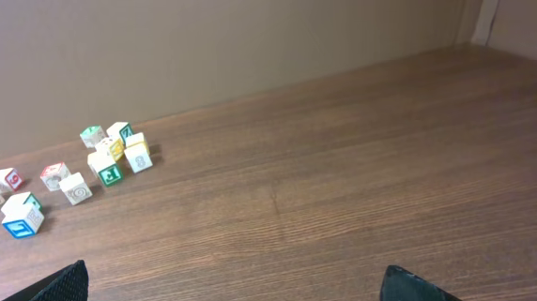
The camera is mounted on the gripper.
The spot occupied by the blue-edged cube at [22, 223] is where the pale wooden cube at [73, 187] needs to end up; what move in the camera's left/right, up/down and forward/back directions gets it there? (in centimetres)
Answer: left: 4.8, down: 4.5, back: 3.6
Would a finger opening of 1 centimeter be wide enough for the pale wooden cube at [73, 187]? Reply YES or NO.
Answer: NO
